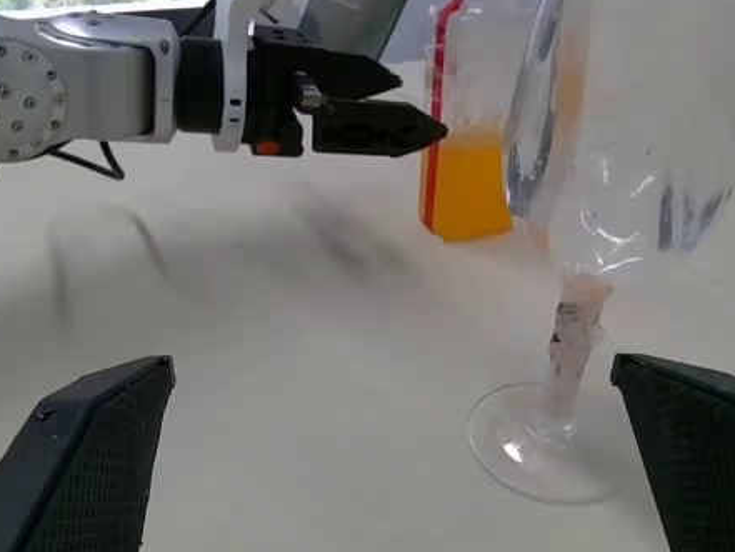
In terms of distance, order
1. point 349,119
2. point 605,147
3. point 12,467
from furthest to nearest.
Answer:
point 349,119 → point 605,147 → point 12,467

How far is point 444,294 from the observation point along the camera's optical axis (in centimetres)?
36.2

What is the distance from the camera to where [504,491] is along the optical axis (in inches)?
9.66

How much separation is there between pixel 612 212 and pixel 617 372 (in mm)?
88

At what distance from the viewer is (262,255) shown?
397 millimetres

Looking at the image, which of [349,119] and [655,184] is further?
[349,119]

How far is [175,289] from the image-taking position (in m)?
0.36

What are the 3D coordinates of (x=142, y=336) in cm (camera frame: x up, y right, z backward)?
(-3.1, -11.5, -32.7)

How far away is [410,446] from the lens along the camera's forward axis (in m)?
0.26

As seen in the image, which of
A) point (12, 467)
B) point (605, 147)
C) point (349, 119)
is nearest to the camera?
point (12, 467)

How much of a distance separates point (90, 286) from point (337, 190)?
0.618 feet

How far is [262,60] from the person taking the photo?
32.9cm

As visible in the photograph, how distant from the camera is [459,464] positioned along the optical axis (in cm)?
25.7

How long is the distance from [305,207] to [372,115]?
13.0 cm

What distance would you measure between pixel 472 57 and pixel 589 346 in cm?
20.5

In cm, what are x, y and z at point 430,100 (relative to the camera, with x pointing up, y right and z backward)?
(10.1, 3.6, -38.9)

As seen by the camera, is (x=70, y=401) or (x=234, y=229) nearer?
(x=70, y=401)

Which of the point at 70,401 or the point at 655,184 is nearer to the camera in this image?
the point at 70,401

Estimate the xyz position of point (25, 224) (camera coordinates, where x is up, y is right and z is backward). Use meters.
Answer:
(0.036, -0.234, -0.436)

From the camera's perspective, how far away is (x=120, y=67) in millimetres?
307

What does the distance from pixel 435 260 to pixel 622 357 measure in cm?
28.7

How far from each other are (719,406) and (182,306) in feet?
1.00

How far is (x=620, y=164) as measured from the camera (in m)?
0.18
